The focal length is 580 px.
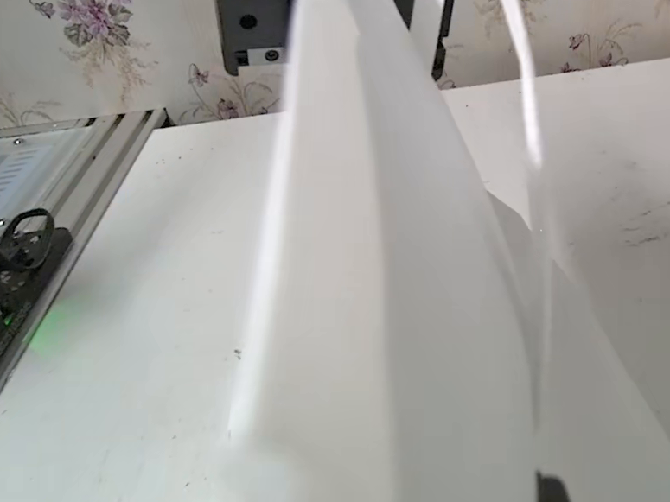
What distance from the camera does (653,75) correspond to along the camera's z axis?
580mm

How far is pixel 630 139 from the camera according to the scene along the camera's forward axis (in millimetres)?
502

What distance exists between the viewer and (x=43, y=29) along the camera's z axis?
70.9cm

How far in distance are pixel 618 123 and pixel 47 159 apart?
583 millimetres

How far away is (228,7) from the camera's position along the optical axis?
0.248 meters

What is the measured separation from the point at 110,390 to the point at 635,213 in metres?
0.387

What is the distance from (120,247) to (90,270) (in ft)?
0.091

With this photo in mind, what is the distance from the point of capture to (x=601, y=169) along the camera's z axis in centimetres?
47.8

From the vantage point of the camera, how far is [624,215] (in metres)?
0.429

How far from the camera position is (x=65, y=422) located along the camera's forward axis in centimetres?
43.0

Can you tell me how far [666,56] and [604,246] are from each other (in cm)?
39.6

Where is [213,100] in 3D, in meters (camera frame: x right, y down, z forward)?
(-0.134, -0.168, 0.744)

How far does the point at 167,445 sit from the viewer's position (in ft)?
1.297

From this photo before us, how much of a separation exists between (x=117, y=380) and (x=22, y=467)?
5.9cm

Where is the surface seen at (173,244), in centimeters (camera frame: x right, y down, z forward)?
(-12.3, -0.8, 54.4)

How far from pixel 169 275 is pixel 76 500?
0.169 metres

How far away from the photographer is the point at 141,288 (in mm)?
512

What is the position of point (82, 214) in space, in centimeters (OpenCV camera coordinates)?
(-21.1, -3.5, 60.8)
